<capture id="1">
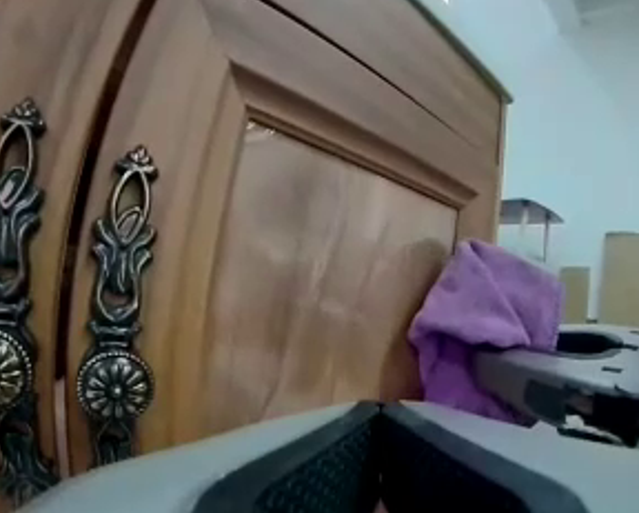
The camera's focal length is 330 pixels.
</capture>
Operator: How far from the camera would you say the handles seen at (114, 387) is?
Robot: I'd estimate 0.091 m.
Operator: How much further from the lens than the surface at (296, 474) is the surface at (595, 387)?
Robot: About 0.042 m further away.
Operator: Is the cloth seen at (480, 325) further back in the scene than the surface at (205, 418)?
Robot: Yes.
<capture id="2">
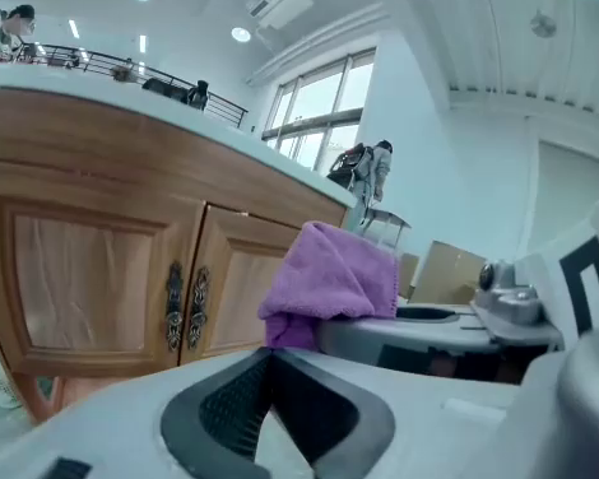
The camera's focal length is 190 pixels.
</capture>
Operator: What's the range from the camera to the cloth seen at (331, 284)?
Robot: Roughly 0.115 m.
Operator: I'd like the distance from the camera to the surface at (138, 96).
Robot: Looks like 0.131 m.
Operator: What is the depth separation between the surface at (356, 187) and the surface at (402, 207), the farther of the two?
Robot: By about 0.630 m.
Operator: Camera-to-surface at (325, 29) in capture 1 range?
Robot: That's 0.147 m.
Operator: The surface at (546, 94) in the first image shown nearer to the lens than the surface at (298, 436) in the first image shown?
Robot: No.
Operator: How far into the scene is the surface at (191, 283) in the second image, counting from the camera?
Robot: About 0.227 m.
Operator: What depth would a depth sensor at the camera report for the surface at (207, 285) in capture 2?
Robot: About 0.241 m.
